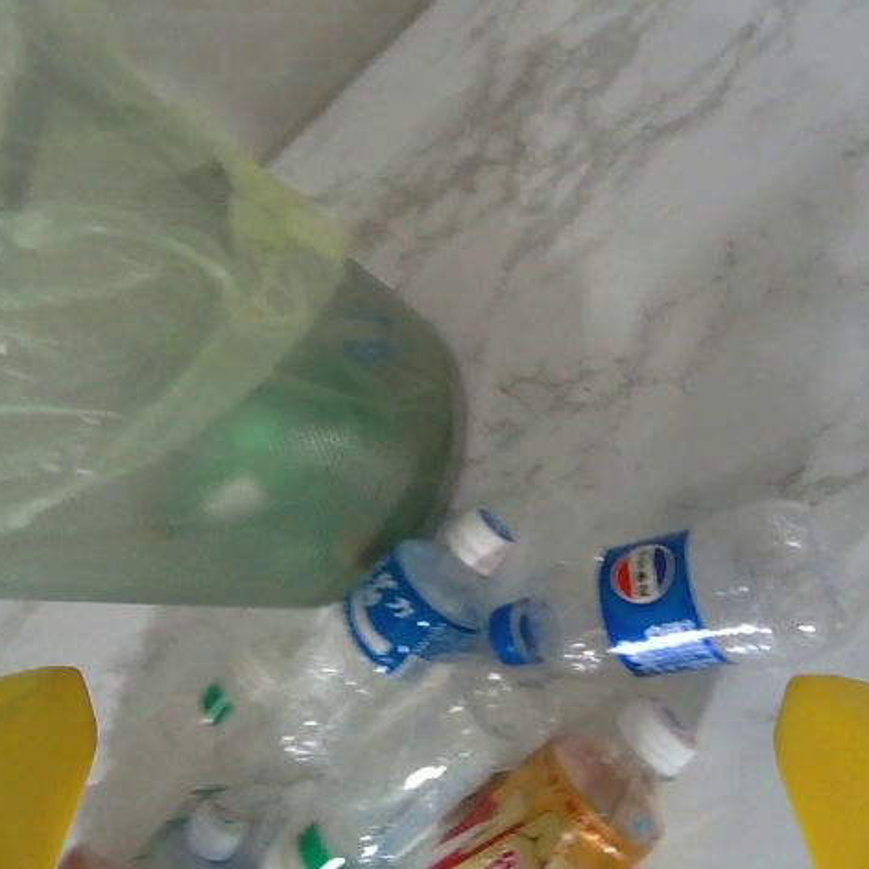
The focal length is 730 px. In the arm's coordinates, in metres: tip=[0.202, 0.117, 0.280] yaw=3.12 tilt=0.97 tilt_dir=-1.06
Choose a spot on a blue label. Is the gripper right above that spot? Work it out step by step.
Blue label: pixel (654, 602)
Where the gripper would land: (823, 710)
Error right in the picture ≈ -0.045 m
Error up in the picture ≈ 0.040 m
Picture right, in the arm's axes = (cos(yaw), sin(yaw)) = (cos(3.12), sin(3.12)) = (-1.000, 0.022)
Picture up, in the arm's axes = (-sin(yaw), cos(yaw)) = (-0.022, -1.000)
Move = error right * picture right + error up * picture up = -0.045 * (-1.000, 0.022) + 0.040 * (-0.022, -1.000) = (0.044, -0.041) m
New position = tip + move = (0.202, 0.117) + (0.044, -0.041) = (0.246, 0.076) m
Length of the move = sqrt(0.044^2 + (-0.041)^2) = 0.060 m
Lined up (within 0.02 m)? 0.060 >= 0.02, so no
